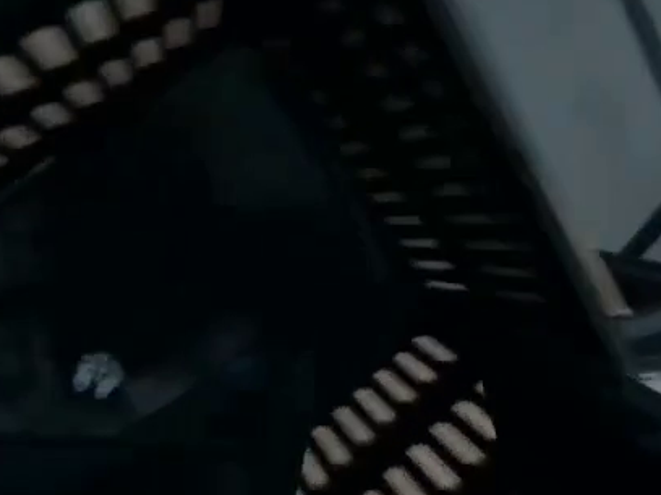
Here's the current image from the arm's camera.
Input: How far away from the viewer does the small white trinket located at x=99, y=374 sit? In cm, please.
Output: 11.5 cm
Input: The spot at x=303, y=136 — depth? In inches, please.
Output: 5.0 in
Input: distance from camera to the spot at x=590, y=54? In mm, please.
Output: 1157 mm
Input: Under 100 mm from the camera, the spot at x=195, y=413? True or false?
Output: True
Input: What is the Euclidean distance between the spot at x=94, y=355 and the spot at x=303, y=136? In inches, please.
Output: 2.7 in
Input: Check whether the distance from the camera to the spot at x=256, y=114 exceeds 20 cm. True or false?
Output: False
